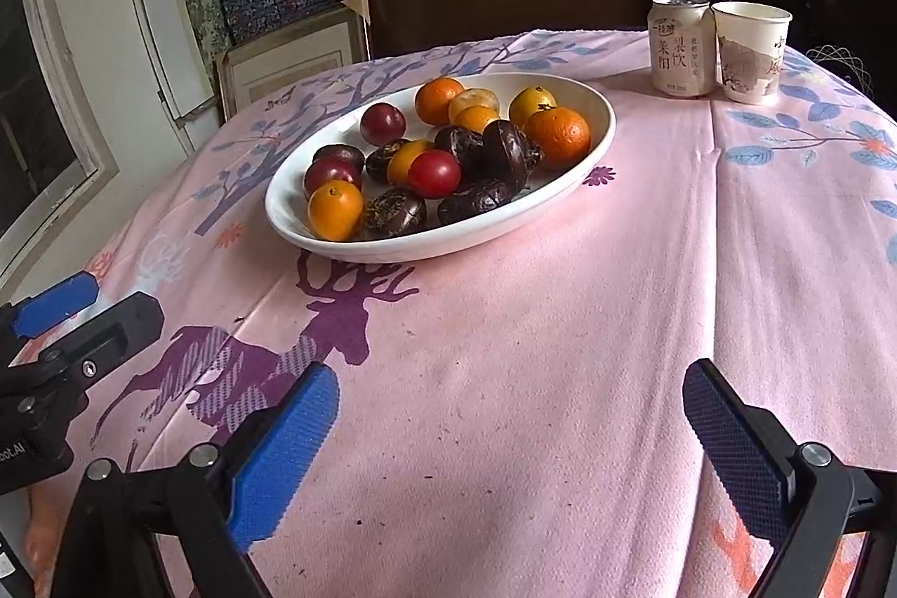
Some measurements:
Taking error as where the robot ended minus where it should be, in image x increasing rightward: if it should be at the cherry tomato at <433, 175> but ended at the paper cup, is the error negative or positive? Answer: positive
If the wrist camera rolled 180 degrees about its lens axis, on which side of the red fruit at <382, 124> would the paper cup appear, left or right? Answer: left
